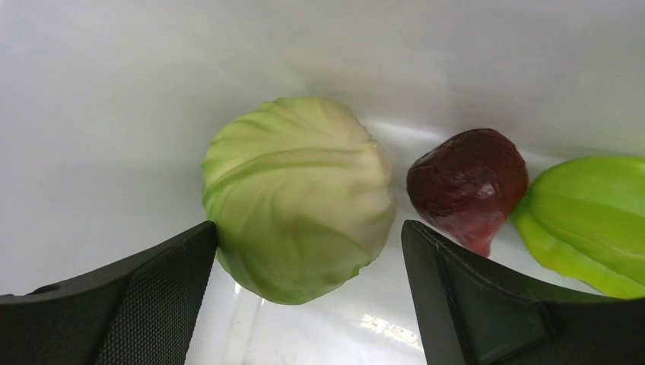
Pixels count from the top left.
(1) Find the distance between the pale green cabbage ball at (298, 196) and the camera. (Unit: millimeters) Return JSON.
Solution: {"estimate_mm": 129}
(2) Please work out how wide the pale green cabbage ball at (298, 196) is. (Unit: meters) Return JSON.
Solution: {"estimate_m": 0.081}
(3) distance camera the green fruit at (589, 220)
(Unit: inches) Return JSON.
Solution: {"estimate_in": 4.6}
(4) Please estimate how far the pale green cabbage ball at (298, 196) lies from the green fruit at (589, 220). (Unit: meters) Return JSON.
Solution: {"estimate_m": 0.107}
